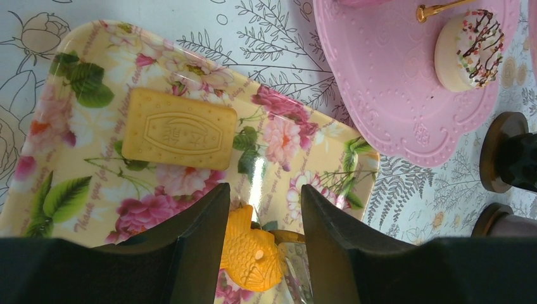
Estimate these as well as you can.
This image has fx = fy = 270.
Give the straight-line distance between the yellow biscuit located at (180, 132) and the tool tip. I need it in cm.
Approximately 5.4cm
which one closer to gripper, the floral tray located at (90, 196) or the orange fish-shaped cake located at (251, 262)?
The orange fish-shaped cake
